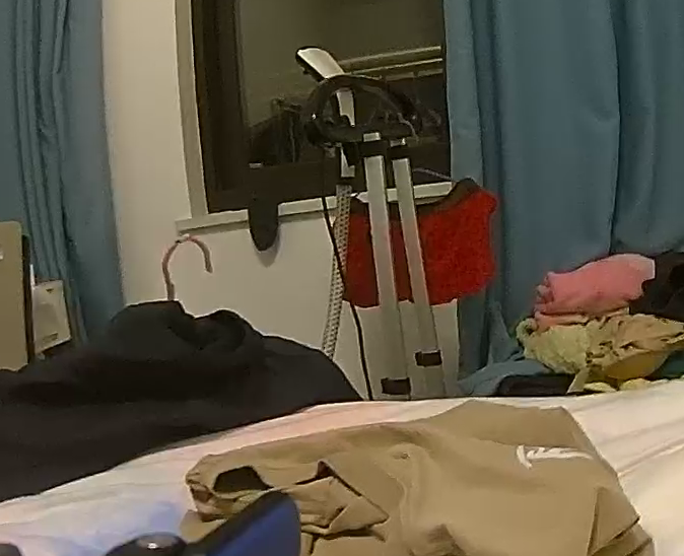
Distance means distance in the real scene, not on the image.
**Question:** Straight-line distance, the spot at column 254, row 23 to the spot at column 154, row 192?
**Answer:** Around 21.6 in.

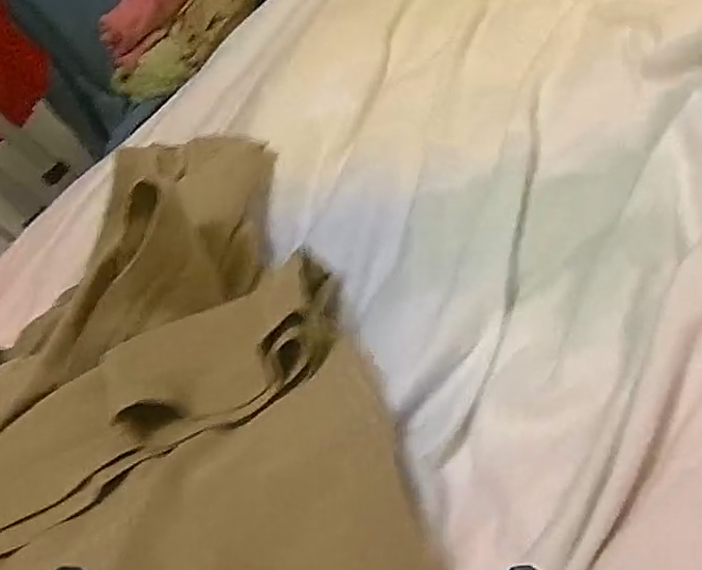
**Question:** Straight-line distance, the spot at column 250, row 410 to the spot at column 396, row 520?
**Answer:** Around 3.1 in.

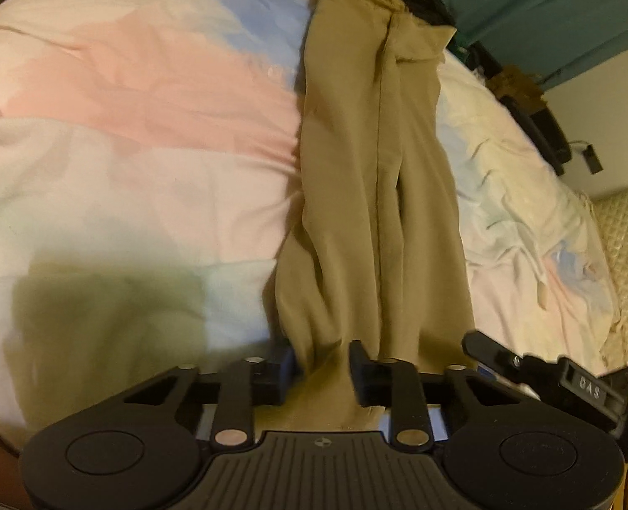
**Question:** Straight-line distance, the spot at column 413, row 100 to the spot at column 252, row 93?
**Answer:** Around 8.2 in.

